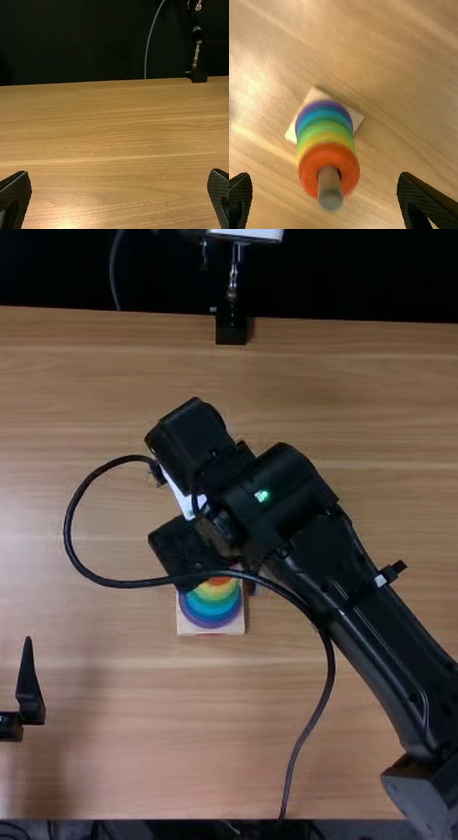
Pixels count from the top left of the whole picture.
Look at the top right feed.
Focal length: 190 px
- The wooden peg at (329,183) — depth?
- Maybe 11.0 cm.
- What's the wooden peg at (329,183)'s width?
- That'd be about 1.3 cm.
